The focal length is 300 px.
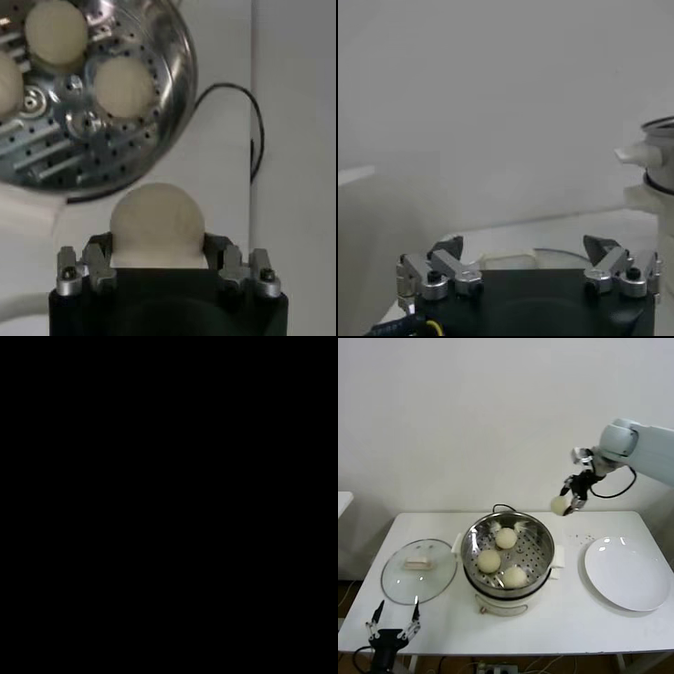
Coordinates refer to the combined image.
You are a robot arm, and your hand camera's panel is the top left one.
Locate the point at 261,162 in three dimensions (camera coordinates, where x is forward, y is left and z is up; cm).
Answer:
(59.0, -17.6, 0.9)

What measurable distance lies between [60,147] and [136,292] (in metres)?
0.259

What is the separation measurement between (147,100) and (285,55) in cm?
40.7

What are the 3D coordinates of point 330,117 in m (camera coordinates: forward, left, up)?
(0.639, -0.326, 0.102)

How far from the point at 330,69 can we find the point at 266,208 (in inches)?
13.32

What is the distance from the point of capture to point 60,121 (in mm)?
367

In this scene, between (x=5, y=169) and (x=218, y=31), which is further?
(x=218, y=31)

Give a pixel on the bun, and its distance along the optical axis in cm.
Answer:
(156, 223), 22.6 cm

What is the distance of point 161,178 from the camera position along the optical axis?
0.545 m

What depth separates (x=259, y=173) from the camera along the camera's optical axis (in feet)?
1.940

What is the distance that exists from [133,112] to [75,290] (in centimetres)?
26.9

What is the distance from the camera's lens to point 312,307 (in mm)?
547

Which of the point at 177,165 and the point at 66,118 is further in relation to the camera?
the point at 177,165

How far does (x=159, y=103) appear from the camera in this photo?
0.411 metres

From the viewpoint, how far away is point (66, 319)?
4.98 inches

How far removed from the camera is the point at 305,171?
23.68 inches

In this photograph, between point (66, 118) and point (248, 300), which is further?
point (66, 118)

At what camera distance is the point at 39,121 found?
0.358 metres
